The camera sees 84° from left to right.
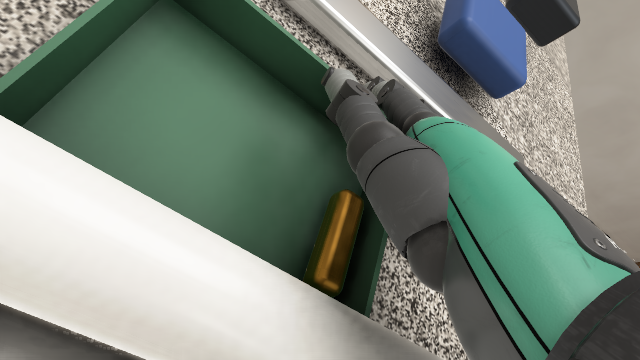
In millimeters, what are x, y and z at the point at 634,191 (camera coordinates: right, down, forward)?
(2119, 77, 2385)

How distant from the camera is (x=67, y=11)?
163 millimetres

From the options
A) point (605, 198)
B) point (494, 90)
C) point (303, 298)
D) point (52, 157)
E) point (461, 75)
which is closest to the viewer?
point (52, 157)

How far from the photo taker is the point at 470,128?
0.123 metres

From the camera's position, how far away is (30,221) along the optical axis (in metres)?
0.080

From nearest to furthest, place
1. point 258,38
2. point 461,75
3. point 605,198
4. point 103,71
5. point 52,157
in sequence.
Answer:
1. point 52,157
2. point 103,71
3. point 258,38
4. point 461,75
5. point 605,198

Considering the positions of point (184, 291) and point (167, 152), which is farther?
point (167, 152)

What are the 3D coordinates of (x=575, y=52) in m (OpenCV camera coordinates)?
(1.299, -0.648, 1.799)

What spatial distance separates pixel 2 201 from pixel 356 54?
0.740 ft

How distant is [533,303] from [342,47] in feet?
0.738

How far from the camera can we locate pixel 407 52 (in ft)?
0.906

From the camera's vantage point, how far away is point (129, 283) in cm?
8.7

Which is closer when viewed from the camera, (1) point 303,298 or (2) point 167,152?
(1) point 303,298

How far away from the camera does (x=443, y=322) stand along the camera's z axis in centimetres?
23.3

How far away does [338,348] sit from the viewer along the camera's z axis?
0.111 metres

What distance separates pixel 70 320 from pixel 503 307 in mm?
100

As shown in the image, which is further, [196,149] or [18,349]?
[196,149]

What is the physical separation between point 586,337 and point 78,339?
0.476 ft

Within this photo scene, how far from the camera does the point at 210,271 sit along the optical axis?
0.098 m

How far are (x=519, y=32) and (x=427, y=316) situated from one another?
29.0cm

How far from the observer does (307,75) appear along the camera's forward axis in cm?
20.5

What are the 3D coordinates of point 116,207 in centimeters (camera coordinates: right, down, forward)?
(-5.2, 0.7, 9.1)

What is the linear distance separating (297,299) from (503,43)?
307mm
